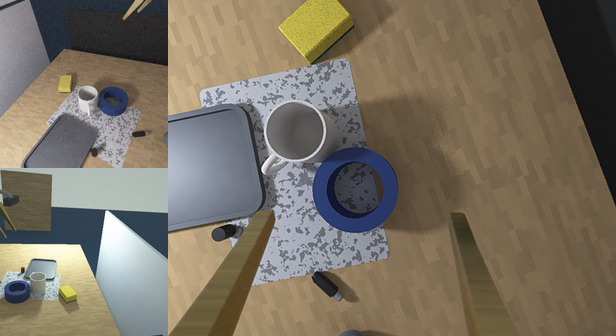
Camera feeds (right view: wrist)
The fingertips would draw even with the plug after a forward move of 0.170 metres.
The remaining forward travel before the fingers are even with the mug is 0.308 metres.
Ignoring sideways offset, the sponge is ahead of the fingertips along the gripper's pointing direction by 0.365 metres.
